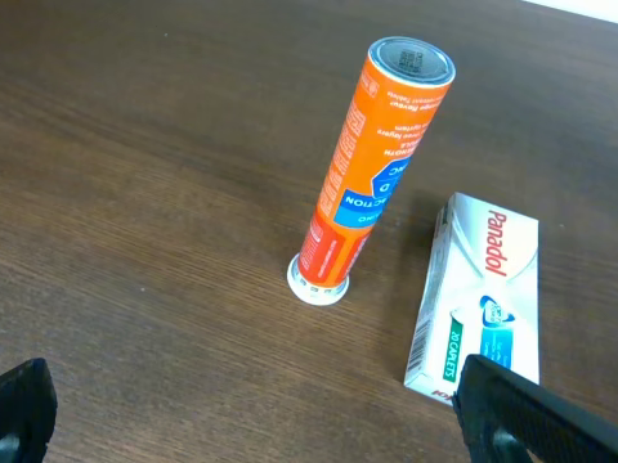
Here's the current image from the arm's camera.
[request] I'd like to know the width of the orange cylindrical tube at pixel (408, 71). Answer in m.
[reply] I'd say 0.027 m.
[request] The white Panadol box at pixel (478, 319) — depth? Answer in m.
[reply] The depth is 0.204 m.
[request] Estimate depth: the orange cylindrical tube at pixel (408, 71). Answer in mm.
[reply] The camera is 130 mm from the orange cylindrical tube at pixel (408, 71).
